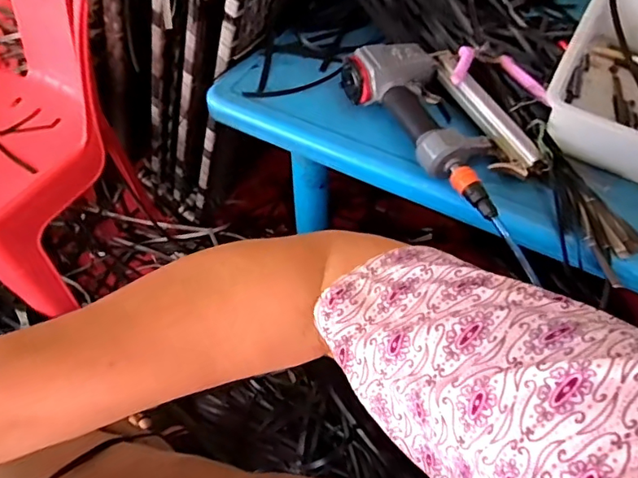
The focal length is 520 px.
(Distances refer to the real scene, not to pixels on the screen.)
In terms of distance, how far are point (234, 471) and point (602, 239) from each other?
440 millimetres

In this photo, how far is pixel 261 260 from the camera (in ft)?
0.952

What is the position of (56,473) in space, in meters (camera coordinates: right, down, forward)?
(-0.227, 0.203, 0.452)

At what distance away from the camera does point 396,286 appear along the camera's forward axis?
26.1 centimetres

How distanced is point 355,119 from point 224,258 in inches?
16.67

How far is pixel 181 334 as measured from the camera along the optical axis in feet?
0.881

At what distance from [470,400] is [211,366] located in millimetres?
141

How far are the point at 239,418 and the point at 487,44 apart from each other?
0.720 metres

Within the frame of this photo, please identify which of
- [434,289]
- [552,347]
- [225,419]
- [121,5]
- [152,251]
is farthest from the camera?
[152,251]

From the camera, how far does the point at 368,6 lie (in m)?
0.698

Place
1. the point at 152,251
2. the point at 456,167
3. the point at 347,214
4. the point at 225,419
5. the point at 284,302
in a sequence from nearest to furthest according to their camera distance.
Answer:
the point at 284,302 < the point at 456,167 < the point at 225,419 < the point at 152,251 < the point at 347,214

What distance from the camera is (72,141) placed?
2.869 feet

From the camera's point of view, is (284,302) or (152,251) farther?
(152,251)

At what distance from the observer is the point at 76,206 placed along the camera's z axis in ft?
3.929

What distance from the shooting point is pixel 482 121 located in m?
0.635

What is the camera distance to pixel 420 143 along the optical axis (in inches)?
23.62

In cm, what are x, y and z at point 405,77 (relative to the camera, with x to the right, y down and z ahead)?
(10.8, -20.1, 64.9)

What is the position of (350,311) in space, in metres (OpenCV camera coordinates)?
(0.016, 0.037, 0.264)

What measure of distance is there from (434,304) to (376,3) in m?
0.566

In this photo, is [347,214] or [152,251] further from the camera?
[347,214]

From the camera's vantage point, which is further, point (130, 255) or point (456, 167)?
point (130, 255)

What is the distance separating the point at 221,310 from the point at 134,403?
0.064 m

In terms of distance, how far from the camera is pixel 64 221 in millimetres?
1188
